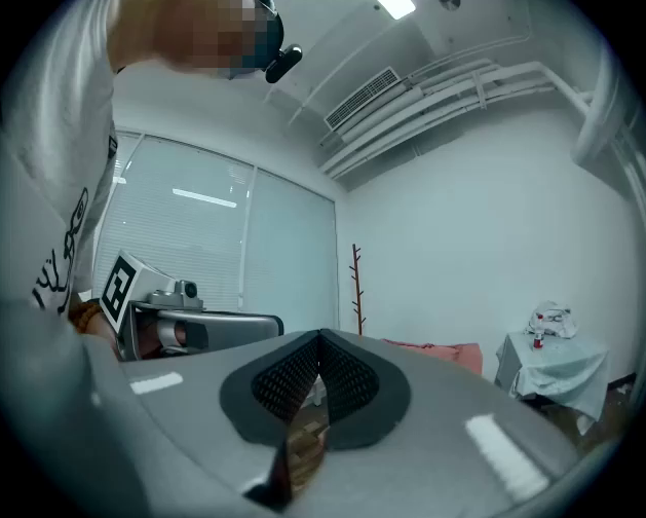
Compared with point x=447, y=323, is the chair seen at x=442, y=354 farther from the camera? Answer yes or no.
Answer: No.
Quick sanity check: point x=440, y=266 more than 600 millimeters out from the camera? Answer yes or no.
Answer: Yes.
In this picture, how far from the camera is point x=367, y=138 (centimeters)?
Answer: It's about 131.8 centimeters away.
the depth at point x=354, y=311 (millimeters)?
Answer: Approximately 1785 millimeters.
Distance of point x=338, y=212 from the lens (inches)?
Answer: 75.7 inches, roughly.
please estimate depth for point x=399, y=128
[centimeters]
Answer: Depth: 116.7 centimeters.
